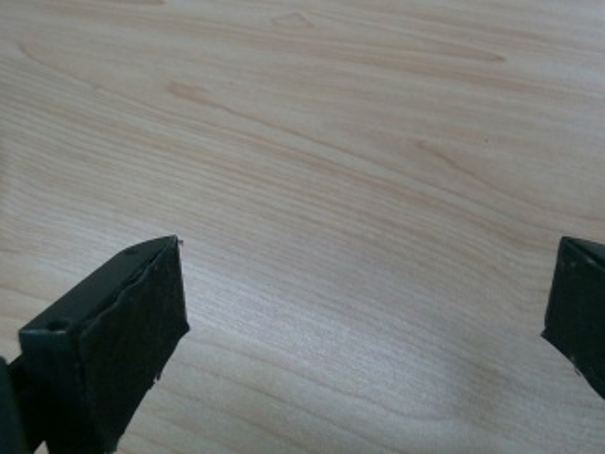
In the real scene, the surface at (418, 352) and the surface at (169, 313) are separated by 3.1 inches, point to point.
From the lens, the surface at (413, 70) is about 7.2 inches away.
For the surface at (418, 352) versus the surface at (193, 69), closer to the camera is the surface at (418, 352).
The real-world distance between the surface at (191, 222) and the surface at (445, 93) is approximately 4.7 inches.
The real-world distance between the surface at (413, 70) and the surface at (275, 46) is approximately 2.6 inches.
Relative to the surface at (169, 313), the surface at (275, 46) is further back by 4.3 inches.
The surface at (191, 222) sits 6.3 inches from the camera.
